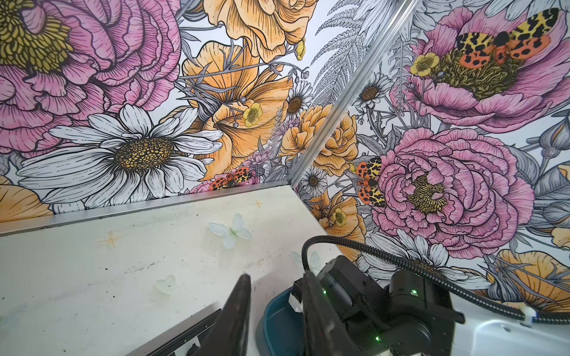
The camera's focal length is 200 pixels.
The z-distance from the camera to the spot at pixel (94, 281) is 33.8 cm.
The distance between the lens and the spot at pixel (236, 191) is 67.7 cm.
The segment joining the spot at pixel (163, 118) and the spot at pixel (142, 302) has a length of 31.4 cm.
Along the camera's viewing axis, the spot at pixel (82, 229) is 38.2 cm out.
Of the spot at pixel (77, 341) and the spot at pixel (142, 302), the camera is closer to the spot at pixel (77, 341).
The camera sees the spot at pixel (163, 118) at a depth of 39.5 cm.
Measured in 3D, the distance from the spot at pixel (82, 229) to the spot at pixel (236, 191) is 37.7 cm.
